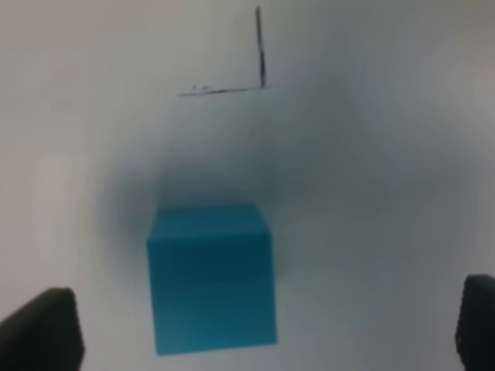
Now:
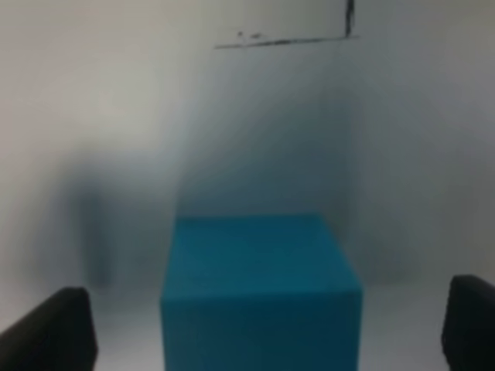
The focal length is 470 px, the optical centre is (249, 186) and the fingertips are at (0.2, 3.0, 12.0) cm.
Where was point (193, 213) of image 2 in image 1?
[169, 208]
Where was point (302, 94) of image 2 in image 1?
[237, 125]
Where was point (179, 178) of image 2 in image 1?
[158, 183]
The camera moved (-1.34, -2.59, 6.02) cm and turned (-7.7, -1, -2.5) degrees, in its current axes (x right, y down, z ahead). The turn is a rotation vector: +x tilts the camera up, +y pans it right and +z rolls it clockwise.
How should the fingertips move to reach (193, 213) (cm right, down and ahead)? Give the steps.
In image 1: (169, 208)
Lens distortion: small
With the camera's turn undone = (169, 208) rotated by (7.7, 1, 2.5) degrees = (178, 141)
Disparity in y = 141 - 213 = -72 px
Pixels from centre = 141 - 186 = -45 px
Depth = (focal length * move down - pixels from centre * move ahead) / disparity = (470 * (-2.59) - (-45) * 6.02) / (-72) = (-1217.3 - (-270.9)) / (-72) = -946.4 / (-72) = 13.1 cm
Right of the camera = (x - centre x) * depth / focal length = (193 - 249) * 13.1 / 470 = -1.6 cm
Down from the camera = (y - centre y) * depth / focal length = (213 - 186) * 13.1 / 470 = 0.8 cm
From the fingertips = (right, down, depth) - fingertips = (-1.6, 0.8, 13.1) - (0.2, 3.0, 12.0) = (-1.8, -2.2, 1.1) cm
Between the fingers? no
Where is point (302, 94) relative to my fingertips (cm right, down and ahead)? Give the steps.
In image 1: (237, 125)
Lens distortion: small
With the camera's turn undone = (237, 125) rotated by (7.7, 1, 2.5) degrees = (249, 59)
Disparity in x = 249 - 302 = -53 px
Pixels from centre = 249 - 249 = 0 px
Depth = (focal length * move right - pixels from centre * move ahead) / disparity = (470 * (-1.34) - 0 * 6.02) / (-53) = (-629.8 - 0) / (-53) = -629.8 / (-53) = 11.9 cm
Right of the camera = (x - centre x) * depth / focal length = (302 - 249) * 11.9 / 470 = 1.3 cm
Down from the camera = (y - centre y) * depth / focal length = (94 - 186) * 11.9 / 470 = -2.3 cm
From the fingertips = (right, down, depth) - fingertips = (1.3, -2.3, 11.9) - (0.2, 3.0, 12.0) = (1.1, -5.3, -0.1) cm
Between the fingers? no
